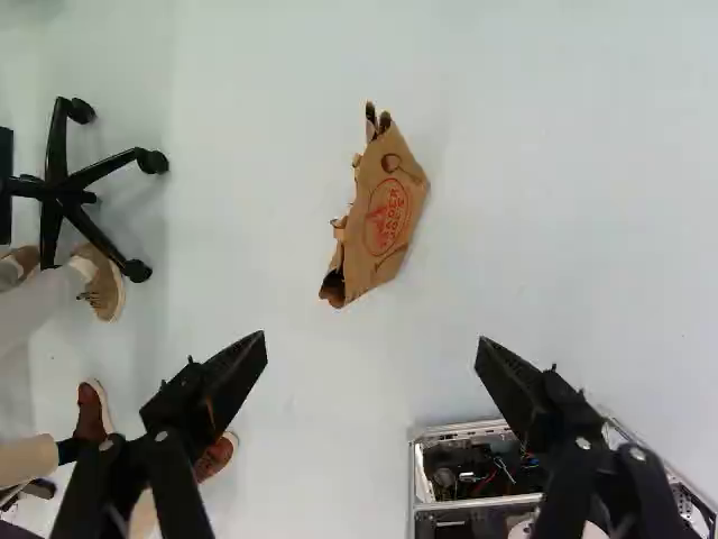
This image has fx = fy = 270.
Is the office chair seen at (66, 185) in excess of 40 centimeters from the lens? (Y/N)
Y

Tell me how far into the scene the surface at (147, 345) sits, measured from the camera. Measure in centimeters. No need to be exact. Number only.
102

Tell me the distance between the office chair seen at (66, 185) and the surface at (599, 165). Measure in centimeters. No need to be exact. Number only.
158

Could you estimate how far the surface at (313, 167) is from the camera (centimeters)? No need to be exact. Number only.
84

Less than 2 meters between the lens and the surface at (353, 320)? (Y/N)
Y

